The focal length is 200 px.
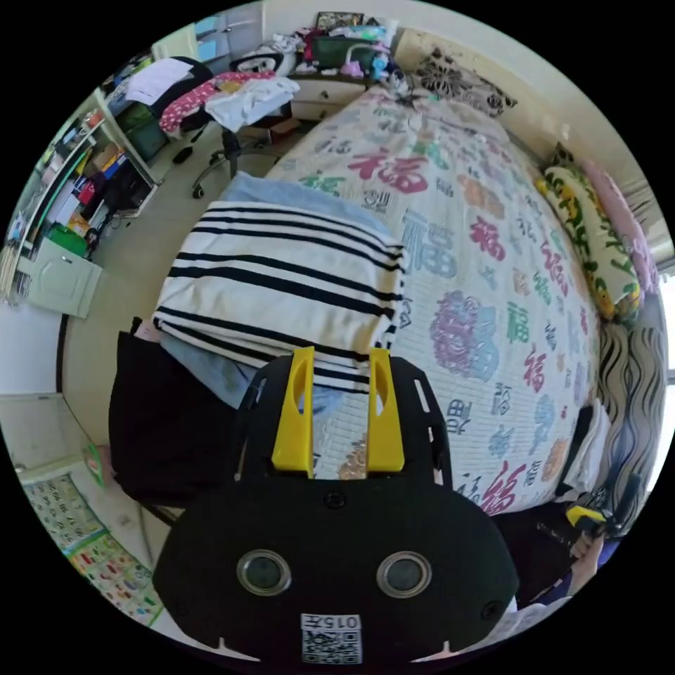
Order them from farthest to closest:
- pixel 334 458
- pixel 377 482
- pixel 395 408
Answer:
pixel 334 458 → pixel 395 408 → pixel 377 482

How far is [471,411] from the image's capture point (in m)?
0.298

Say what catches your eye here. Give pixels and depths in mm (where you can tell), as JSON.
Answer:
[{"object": "folded light blue garment", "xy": [281, 192]}, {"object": "quilted cover", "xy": [492, 282], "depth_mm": 330}, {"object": "black garment", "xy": [169, 423]}]

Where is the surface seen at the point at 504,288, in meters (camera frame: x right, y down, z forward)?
(0.355, -0.123, 0.333)

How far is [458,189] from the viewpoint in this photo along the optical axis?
1.162ft

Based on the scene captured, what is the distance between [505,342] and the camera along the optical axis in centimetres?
32.0

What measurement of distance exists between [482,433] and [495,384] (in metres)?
0.097

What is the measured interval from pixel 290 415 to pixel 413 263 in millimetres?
316

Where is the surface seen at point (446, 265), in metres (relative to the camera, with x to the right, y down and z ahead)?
(0.194, -0.146, 0.317)

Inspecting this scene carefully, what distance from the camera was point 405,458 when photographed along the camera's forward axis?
6.2cm

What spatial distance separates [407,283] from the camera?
0.298 meters

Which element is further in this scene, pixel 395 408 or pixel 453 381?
pixel 453 381

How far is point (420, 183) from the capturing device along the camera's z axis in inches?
13.11

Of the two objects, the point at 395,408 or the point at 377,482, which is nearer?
the point at 377,482

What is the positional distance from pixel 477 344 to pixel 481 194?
1.469ft

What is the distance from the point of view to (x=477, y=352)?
1.011 feet

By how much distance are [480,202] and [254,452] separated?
647mm

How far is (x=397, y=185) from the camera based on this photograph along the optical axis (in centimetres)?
32.2
